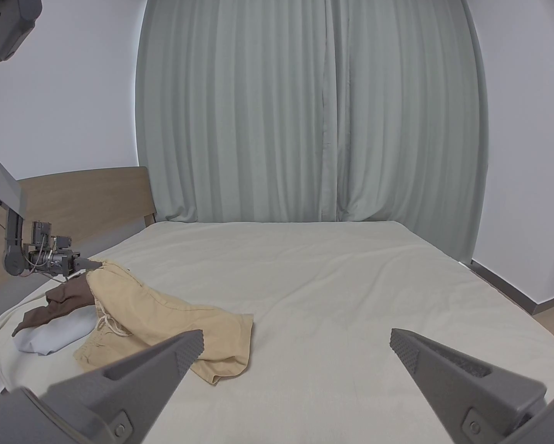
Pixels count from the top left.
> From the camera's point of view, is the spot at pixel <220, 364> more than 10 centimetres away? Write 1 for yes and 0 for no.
1
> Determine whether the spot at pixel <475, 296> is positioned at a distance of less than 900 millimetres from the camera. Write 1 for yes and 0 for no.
1
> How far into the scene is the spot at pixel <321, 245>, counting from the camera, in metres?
It's about 0.983 metres away.
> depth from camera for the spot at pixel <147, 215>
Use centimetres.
Around 150.0 centimetres.
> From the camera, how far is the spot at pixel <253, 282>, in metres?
The spot at pixel <253, 282> sits about 0.676 metres away.
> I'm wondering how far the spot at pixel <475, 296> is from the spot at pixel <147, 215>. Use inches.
Straight line: 80.5 inches.
